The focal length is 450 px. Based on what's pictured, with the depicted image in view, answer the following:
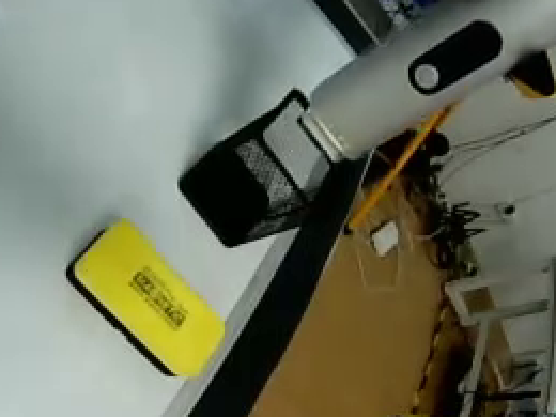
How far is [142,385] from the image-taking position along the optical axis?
0.279 m

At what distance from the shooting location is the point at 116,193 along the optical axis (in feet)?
1.006

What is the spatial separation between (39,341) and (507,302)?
3.541 metres

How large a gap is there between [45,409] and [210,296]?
0.501 ft

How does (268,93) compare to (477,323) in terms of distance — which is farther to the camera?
(477,323)

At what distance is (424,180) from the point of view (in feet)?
8.415

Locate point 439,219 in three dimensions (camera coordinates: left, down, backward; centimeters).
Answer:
(-101.3, 5.4, -267.2)

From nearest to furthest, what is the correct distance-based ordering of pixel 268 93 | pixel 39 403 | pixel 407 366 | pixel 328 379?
pixel 39 403
pixel 268 93
pixel 328 379
pixel 407 366

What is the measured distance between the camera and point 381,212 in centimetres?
216.6

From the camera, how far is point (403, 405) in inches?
76.26

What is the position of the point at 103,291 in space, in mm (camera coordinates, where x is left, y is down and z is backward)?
(104, 51, -254)

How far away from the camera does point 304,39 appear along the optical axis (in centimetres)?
57.2

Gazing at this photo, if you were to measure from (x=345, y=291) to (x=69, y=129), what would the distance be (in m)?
1.599

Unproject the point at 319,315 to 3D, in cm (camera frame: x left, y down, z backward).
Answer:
(-16.6, 38.6, -164.1)

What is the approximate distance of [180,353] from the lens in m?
0.279

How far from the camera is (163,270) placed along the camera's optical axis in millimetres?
287

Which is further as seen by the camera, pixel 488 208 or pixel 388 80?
pixel 488 208

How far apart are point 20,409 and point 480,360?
8.350 ft

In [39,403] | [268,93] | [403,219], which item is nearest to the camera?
[39,403]

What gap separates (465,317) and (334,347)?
4.311 ft

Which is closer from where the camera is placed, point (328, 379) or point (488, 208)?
point (328, 379)

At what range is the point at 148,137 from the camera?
1.122ft

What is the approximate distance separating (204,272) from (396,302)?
73.89 inches
